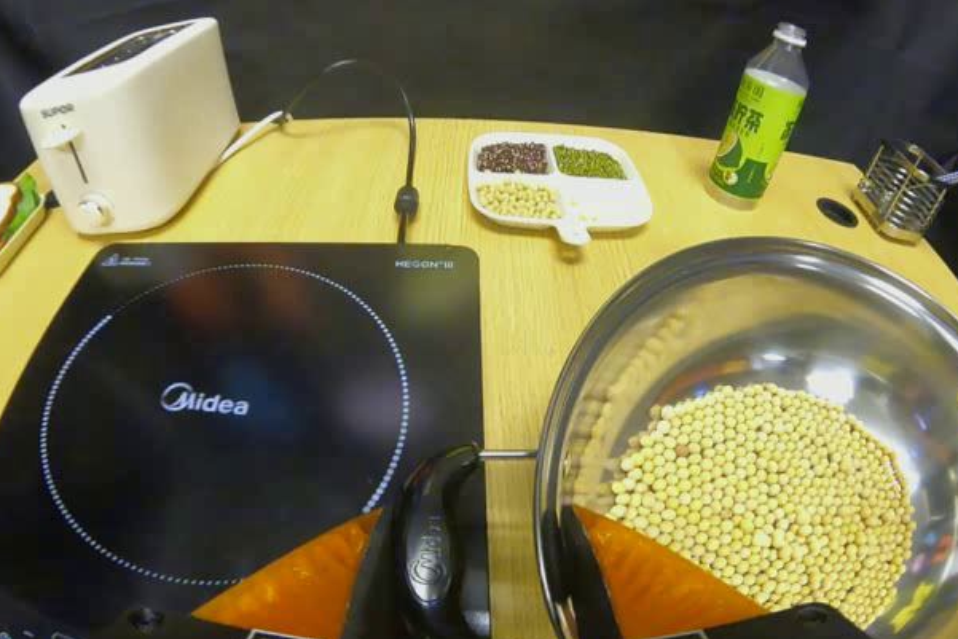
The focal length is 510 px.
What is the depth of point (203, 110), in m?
0.375
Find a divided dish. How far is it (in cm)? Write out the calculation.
Pixel: (561, 184)
Endpoints: (469, 182), (650, 196)
Size in the image = sqrt((650 - 469)^2 + (196 - 182)^2) = 182 px
Real size ≈ 14.1 cm
Distance = focal length * real size / size in the image = 510 * 14.1 / 182 = 39.5 cm
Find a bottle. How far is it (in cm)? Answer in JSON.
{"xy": [761, 117], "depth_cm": 33.8}
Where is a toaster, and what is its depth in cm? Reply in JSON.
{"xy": [131, 125], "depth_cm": 27.5}
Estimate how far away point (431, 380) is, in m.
0.228
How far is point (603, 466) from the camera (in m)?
0.189
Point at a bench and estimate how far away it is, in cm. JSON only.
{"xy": [514, 292], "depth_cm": 31.0}
